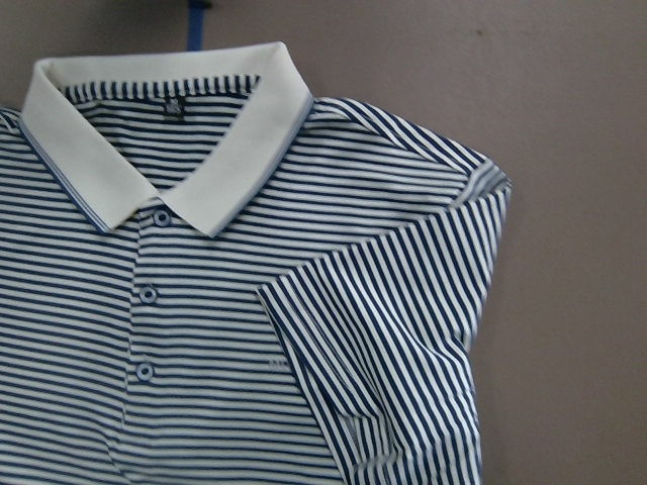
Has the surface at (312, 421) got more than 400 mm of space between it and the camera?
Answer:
No.
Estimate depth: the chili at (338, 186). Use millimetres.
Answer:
No chili in view, so I can't say.
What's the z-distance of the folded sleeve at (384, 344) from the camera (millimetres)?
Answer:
The folded sleeve at (384, 344) sits about 279 mm away.
